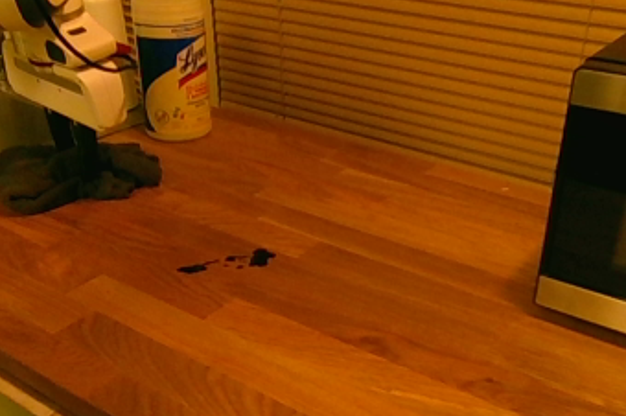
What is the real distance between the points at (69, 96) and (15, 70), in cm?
11.5
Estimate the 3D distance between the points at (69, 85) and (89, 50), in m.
0.065
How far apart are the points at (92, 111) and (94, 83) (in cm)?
3.2
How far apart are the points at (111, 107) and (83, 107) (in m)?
0.035
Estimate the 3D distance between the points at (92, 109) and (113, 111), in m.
0.023
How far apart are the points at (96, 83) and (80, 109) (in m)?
0.052
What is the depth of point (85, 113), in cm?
84.4
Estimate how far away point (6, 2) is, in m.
0.694
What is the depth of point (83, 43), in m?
0.801
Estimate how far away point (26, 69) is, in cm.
89.4
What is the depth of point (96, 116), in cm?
82.7
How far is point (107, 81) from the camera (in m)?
0.820
